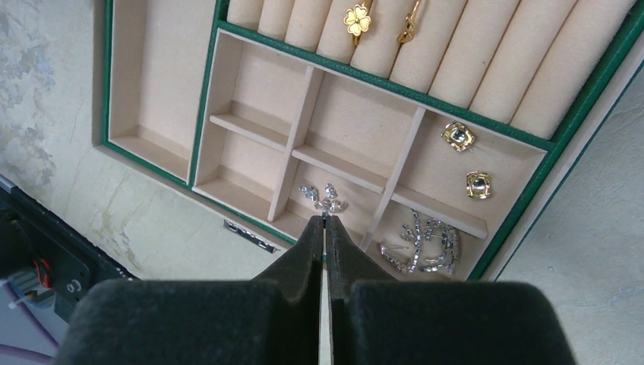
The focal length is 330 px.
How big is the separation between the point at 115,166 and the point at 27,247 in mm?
160

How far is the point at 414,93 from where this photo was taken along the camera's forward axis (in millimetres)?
124

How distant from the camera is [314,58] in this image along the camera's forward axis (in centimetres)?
13.4

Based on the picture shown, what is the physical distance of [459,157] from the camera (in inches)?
5.59

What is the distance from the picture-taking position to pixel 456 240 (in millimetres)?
150

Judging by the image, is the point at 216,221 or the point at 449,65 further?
the point at 216,221

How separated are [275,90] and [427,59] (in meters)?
0.074

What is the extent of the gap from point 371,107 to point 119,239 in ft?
0.943

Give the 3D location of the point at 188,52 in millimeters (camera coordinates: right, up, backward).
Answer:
(-74, 72, -174)

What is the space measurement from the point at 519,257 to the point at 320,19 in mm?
164

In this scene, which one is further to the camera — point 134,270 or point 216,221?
point 134,270

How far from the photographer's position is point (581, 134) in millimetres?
109

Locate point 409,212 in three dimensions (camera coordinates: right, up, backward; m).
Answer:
(0.039, -0.012, -0.157)

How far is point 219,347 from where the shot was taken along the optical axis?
30mm

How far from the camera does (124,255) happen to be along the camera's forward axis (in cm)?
31.9

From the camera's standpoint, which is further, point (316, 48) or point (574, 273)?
point (574, 273)

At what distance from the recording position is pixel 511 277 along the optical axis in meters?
0.191

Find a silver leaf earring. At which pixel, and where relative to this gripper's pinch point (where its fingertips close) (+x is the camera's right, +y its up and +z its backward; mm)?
[324, 201], offset (0, 8, -22)
